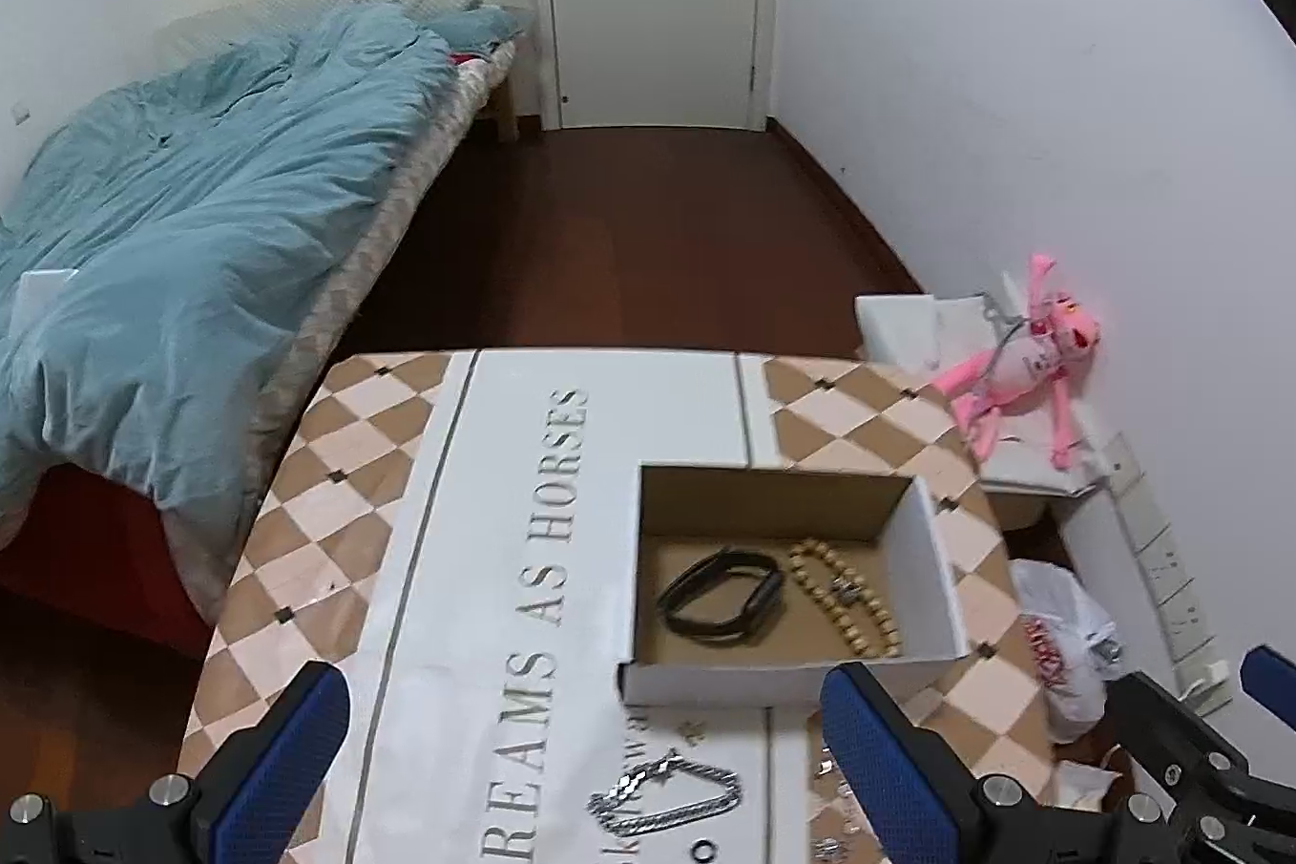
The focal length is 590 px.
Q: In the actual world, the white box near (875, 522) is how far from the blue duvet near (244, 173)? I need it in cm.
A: 80.4cm
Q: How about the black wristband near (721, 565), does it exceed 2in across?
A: Yes
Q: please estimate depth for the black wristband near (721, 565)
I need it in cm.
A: 35.1cm
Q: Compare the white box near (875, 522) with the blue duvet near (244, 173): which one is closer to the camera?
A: The white box
